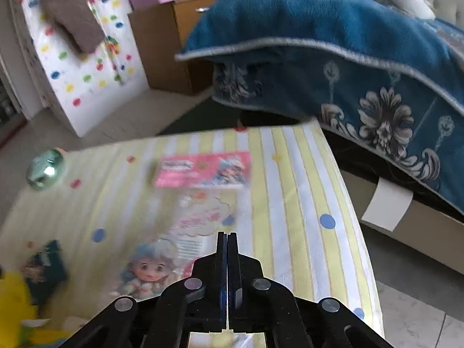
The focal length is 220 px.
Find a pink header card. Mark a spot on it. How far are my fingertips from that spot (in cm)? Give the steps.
Where the fingertips would meet: at (228, 247), depth: about 12.9 cm
Pink header card: at (204, 170), depth: about 20.8 cm
Ahead = object depth - fingertip depth = 20.8 - 12.9 = 7.9 cm
Right of the fingertips: about -2.2 cm
Down from the fingertips: about -5.1 cm
Total distance = sqrt(ahead^2 + right^2 + down^2) = sqrt(7.9^2 + (-2.2)^2 + (-5.1)^2) = 9.7 cm
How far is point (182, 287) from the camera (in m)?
0.075
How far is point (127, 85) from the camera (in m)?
1.212
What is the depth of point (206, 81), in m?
1.197
